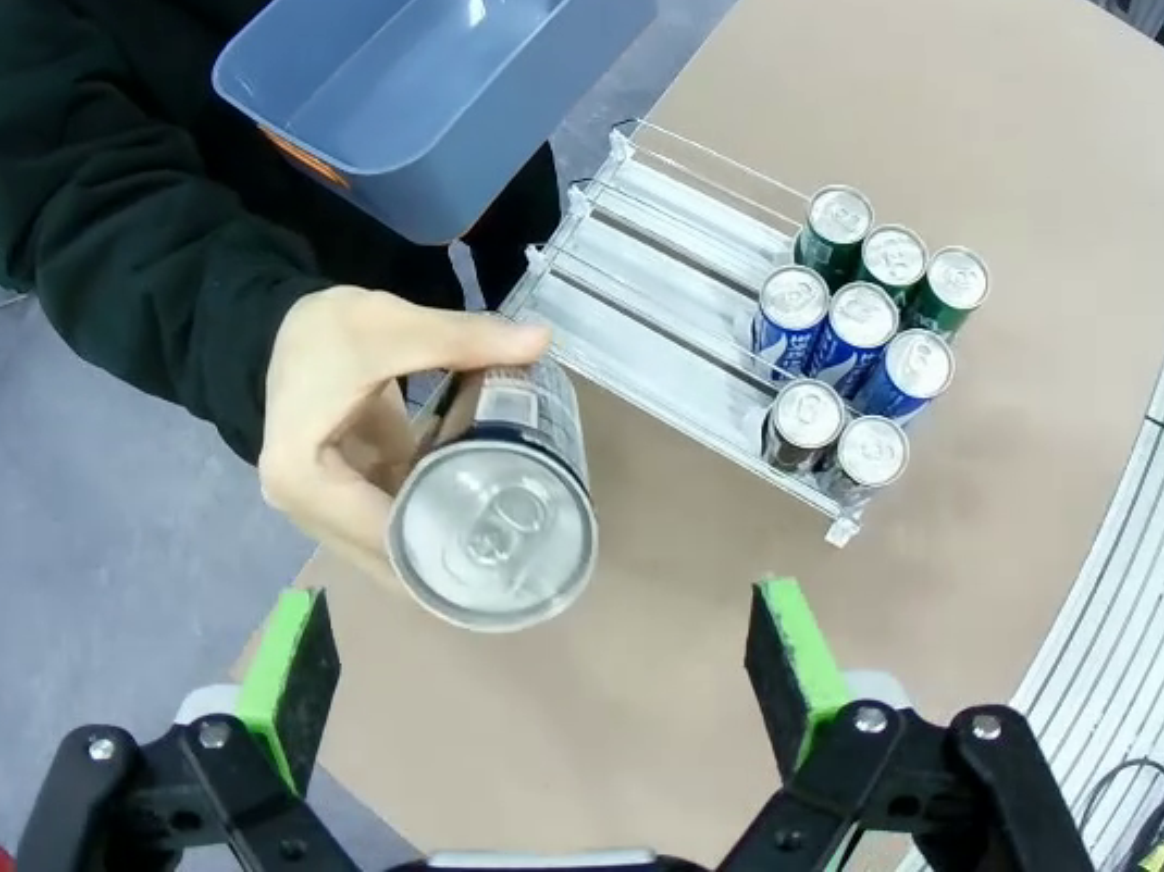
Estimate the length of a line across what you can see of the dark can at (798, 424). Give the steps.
Actual size ≈ 5.1 cm
Opposite edges: (770, 407), (830, 443)
Apparent size = √((830 − 770)² + (443 − 407)²) = 70 px
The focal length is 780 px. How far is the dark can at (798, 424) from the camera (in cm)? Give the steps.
Distance from the camera = focal length × actual size / apparent size = 780 × 5.1 / 70 = 56.8 cm
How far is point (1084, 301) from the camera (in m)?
0.642
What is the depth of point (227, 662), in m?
1.565
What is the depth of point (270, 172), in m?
0.613
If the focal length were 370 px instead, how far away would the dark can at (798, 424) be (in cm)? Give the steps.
Distance from the camera = focal length × actual size / apparent size = 370 × 5.1 / 70 = 27.0 cm
